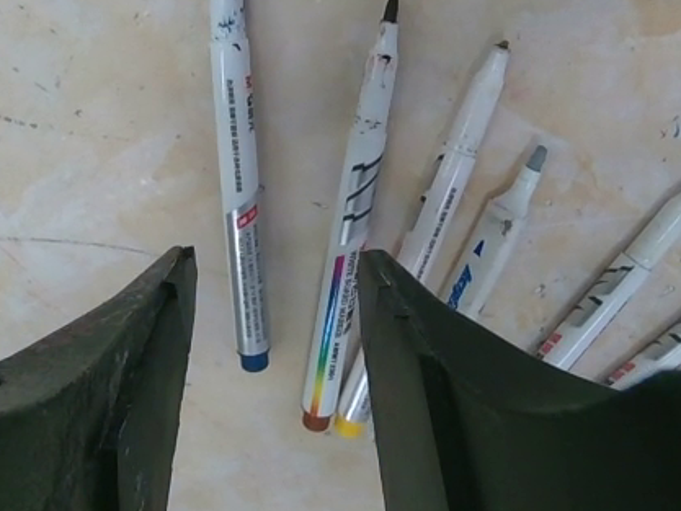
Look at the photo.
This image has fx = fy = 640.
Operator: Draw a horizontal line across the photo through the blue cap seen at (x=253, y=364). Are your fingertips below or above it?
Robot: In the photo, the fingertips are above the blue cap seen at (x=253, y=364).
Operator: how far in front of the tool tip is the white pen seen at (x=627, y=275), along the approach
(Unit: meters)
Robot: That'd be 0.015 m.
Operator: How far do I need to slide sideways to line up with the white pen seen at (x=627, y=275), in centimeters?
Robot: About 10.2 cm to the right, I think.
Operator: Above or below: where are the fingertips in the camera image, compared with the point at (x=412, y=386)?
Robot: The fingertips appear above the point at (x=412, y=386) in the camera image.
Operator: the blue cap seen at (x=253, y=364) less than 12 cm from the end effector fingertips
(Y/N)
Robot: Y.
